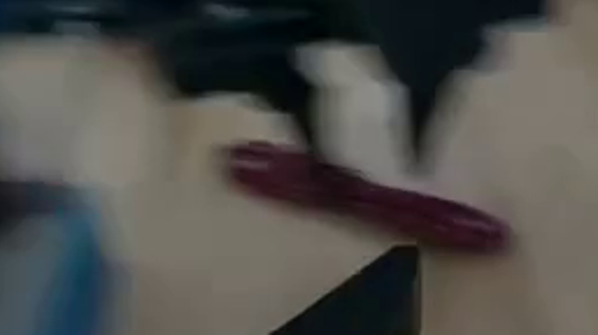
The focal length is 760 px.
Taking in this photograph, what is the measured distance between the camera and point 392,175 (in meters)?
0.423

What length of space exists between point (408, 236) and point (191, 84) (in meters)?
0.137

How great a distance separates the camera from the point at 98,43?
0.604 meters

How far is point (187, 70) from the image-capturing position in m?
0.306

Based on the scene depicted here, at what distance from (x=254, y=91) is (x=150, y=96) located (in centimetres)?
22.1

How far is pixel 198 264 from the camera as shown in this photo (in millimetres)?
390

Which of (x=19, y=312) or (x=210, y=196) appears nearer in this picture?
(x=19, y=312)

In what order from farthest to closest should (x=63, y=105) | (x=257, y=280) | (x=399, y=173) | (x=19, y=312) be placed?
(x=63, y=105) > (x=399, y=173) > (x=257, y=280) > (x=19, y=312)

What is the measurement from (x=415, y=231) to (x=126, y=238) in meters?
0.148

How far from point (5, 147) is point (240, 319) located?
223mm

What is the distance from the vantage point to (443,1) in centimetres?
27.2

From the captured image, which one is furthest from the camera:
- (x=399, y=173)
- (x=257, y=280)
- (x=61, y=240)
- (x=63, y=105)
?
(x=63, y=105)

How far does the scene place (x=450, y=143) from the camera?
0.441 meters

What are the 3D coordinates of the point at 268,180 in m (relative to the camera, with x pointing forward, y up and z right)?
(0.421, -0.007, -0.014)

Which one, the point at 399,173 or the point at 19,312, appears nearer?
the point at 19,312

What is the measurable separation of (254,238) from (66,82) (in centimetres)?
23.0

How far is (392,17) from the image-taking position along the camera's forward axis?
0.276 m

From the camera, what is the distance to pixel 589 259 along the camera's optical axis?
1.135 ft

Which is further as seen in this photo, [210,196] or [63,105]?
[63,105]

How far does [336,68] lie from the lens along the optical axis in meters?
0.532

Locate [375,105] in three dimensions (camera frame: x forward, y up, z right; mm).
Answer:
(485, 40, 50)

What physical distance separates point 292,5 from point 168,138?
18.5 centimetres

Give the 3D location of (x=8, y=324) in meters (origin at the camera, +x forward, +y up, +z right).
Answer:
(0.285, -0.053, -0.096)
